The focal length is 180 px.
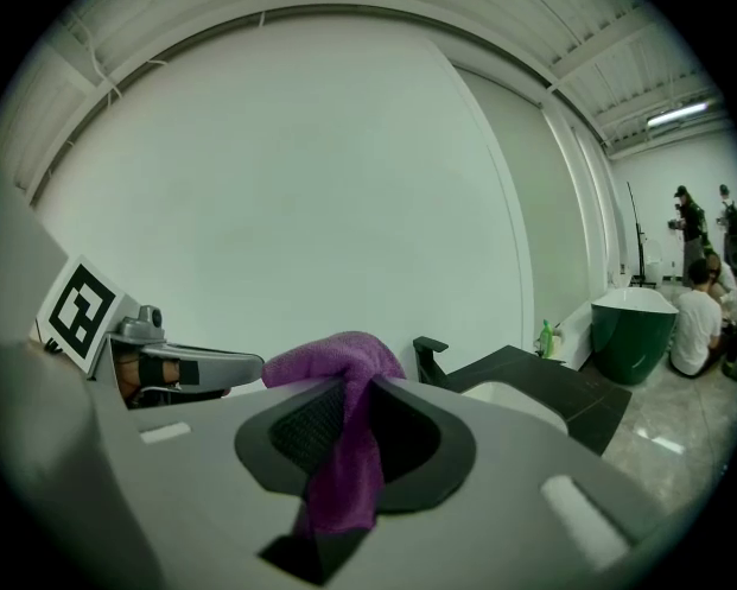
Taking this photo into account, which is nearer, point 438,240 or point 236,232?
point 236,232

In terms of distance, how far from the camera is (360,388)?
0.338ft

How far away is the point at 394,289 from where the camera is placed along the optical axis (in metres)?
0.52

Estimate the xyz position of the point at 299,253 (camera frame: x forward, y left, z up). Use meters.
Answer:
(0.457, 0.185, 0.111)

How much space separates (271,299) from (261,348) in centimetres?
13.9

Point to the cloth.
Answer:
(343,446)

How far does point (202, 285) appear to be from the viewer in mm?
387

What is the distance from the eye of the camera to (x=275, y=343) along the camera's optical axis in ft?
1.48

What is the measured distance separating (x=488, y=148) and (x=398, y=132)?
418mm

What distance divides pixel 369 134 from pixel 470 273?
57.8cm

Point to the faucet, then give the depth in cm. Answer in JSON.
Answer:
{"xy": [429, 355], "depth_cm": 49.5}

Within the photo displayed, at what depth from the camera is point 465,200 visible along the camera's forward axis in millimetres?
542

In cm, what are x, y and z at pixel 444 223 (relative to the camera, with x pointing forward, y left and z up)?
(53.4, -24.8, 23.1)

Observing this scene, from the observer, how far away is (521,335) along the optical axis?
24.27 inches

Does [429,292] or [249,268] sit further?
[429,292]

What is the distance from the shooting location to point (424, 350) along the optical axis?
497mm

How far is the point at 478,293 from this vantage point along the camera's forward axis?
0.57 m

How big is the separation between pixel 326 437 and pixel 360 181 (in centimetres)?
57.6
